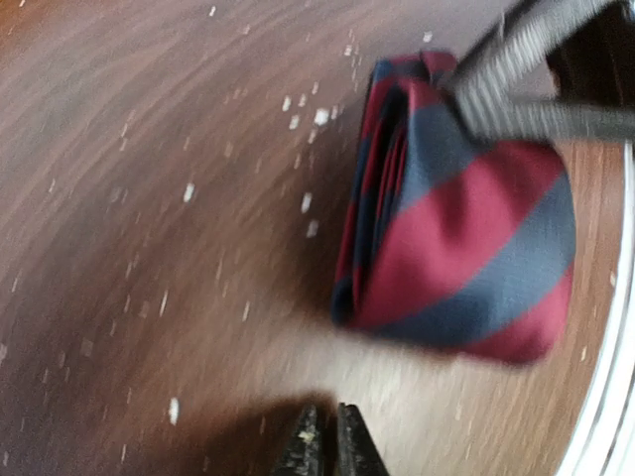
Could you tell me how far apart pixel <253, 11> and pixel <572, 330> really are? 231 millimetres
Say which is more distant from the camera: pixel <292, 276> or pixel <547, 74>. pixel <547, 74>
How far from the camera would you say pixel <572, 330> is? 130 millimetres
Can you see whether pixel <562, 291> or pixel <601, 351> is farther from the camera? pixel <601, 351>
